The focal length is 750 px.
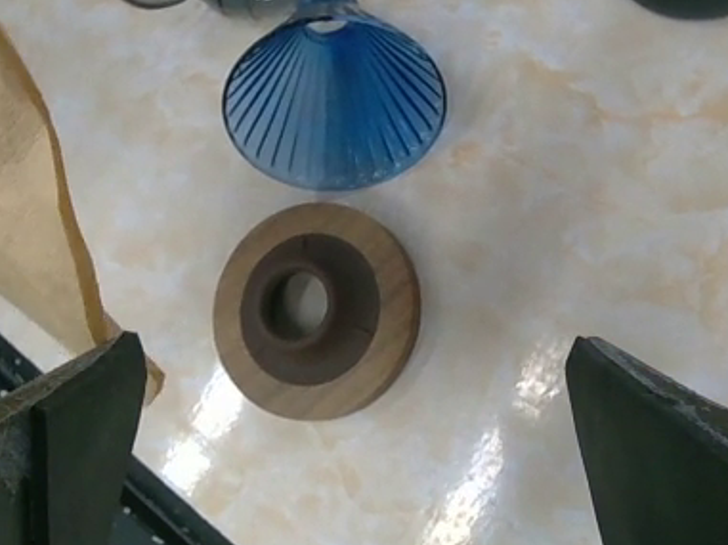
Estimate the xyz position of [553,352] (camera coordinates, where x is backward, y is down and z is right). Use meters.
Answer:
(-0.313, 0.033, 0.079)

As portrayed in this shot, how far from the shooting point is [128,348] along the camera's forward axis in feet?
0.459

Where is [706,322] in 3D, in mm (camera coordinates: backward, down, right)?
(-294, 20, 135)

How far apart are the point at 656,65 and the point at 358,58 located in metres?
0.130

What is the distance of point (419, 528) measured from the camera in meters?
0.319

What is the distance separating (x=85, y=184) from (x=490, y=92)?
23.1cm

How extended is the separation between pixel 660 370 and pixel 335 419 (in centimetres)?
14.1

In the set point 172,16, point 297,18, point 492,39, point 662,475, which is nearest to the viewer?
point 662,475

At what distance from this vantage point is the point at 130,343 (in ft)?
0.464

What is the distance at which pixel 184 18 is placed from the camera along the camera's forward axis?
41.8 cm

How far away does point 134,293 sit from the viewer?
1.293 feet

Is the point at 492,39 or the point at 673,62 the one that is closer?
the point at 673,62

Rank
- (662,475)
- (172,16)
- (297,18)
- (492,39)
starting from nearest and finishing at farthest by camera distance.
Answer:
(662,475)
(297,18)
(492,39)
(172,16)

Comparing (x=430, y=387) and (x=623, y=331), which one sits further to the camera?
(x=430, y=387)

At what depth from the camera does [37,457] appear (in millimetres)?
101

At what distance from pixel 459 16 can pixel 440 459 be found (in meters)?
0.207

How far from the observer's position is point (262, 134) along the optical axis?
0.334 meters

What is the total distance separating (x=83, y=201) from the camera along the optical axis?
420 mm

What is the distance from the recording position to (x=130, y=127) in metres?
0.417

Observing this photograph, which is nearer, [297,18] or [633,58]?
[297,18]

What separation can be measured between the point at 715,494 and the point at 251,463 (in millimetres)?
287

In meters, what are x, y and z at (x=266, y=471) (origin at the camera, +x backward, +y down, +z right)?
(-0.349, 0.091, -0.045)

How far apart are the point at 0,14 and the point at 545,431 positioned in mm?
418
